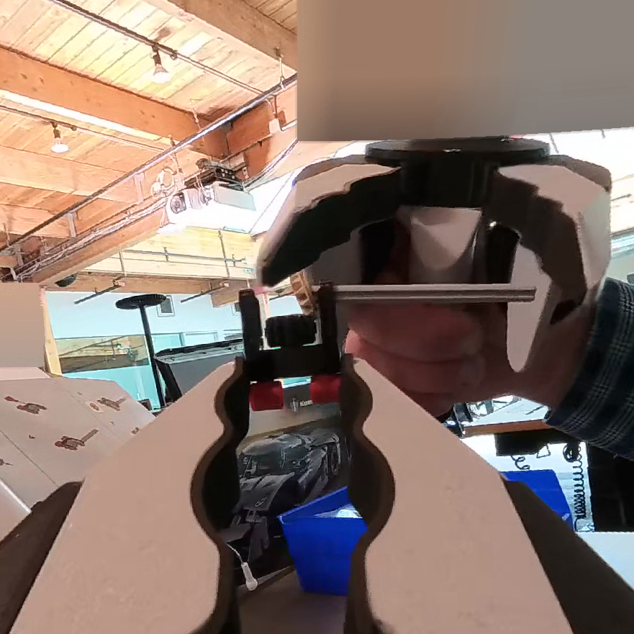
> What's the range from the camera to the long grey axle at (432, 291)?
16.4 cm
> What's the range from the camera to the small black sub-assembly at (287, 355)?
14.8 cm
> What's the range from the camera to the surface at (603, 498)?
179.0 cm
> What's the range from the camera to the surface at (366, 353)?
25.6 cm
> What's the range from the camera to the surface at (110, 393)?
60.2 cm
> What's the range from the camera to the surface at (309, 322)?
14.8 cm
